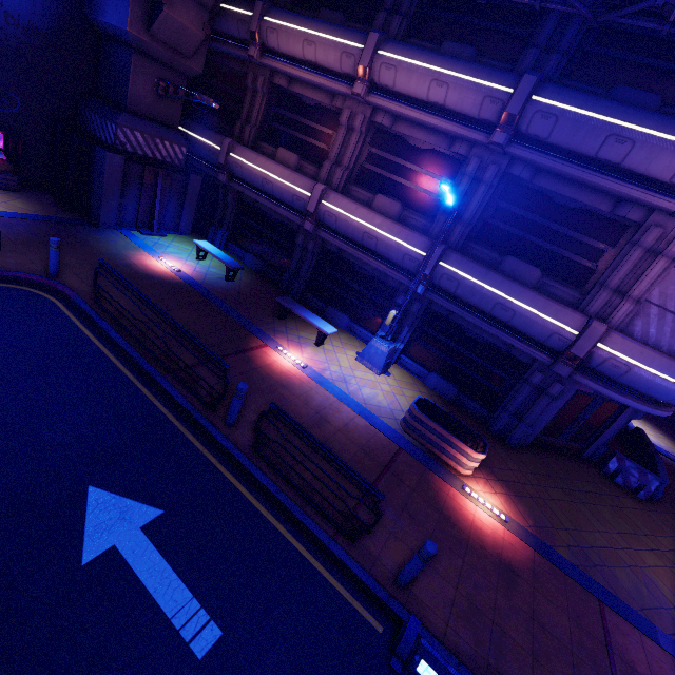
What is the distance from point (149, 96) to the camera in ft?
41.7

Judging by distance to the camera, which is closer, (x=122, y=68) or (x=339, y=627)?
(x=339, y=627)

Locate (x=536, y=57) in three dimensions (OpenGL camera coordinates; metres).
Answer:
(5.38, 7.58, -9.13)

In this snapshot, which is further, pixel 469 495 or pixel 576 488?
pixel 576 488

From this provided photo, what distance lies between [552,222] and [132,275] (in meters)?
13.1

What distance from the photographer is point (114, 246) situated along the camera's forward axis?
12.2m

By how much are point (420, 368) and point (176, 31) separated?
1471 centimetres

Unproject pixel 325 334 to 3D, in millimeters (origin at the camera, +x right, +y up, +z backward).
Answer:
(-426, 93, -11844)

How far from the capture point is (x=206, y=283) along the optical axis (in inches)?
496

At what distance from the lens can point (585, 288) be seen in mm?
9883

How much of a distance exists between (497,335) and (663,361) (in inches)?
157

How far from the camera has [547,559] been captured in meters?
7.51

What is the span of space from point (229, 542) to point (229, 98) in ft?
57.1

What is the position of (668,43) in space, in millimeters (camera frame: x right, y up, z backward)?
(8121, 7214, -8289)

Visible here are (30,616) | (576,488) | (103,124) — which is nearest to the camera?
(30,616)

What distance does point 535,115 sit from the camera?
8.84m

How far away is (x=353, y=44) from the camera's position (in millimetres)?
10844

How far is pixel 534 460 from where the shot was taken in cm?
1109

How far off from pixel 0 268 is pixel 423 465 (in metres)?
11.9

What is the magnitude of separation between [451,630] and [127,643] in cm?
465

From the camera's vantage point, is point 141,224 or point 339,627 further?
point 141,224

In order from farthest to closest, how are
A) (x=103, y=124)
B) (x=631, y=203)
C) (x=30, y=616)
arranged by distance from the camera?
(x=103, y=124)
(x=631, y=203)
(x=30, y=616)

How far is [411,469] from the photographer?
828 cm
